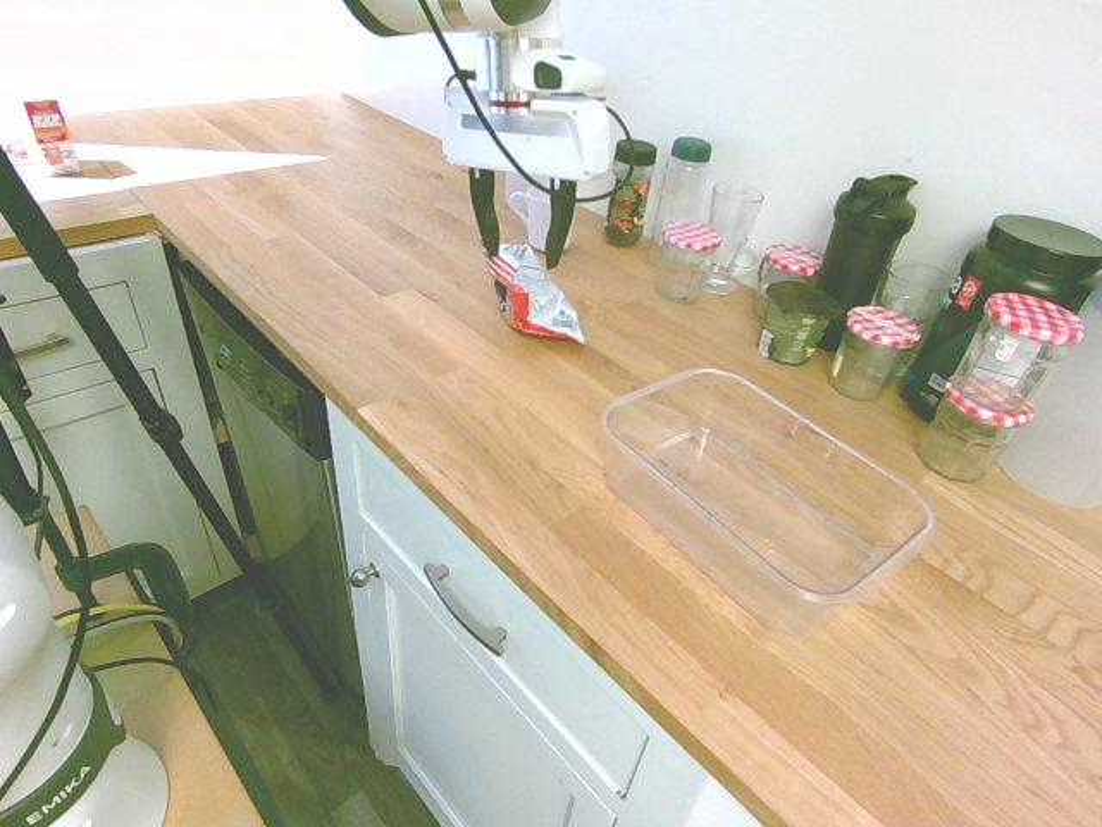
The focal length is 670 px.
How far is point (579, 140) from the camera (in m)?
0.64
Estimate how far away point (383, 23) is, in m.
0.59
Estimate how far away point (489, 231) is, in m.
0.77
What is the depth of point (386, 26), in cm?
60.0
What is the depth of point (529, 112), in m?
0.67
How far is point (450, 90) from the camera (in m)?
0.71
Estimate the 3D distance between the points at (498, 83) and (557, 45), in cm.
6.7
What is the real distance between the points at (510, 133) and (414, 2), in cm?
15.8
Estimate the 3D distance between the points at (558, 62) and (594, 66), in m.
0.04
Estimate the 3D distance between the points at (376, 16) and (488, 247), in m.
0.26
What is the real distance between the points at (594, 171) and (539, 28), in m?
0.14
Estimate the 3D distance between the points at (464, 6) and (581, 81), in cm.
12.5
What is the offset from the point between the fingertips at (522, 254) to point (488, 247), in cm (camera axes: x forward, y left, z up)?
1.2, 4.0, 1.1
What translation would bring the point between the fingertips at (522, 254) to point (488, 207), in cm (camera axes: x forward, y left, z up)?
-0.9, 3.8, 5.0
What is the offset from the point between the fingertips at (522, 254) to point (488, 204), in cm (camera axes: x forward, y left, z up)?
-1.1, 3.8, 5.3
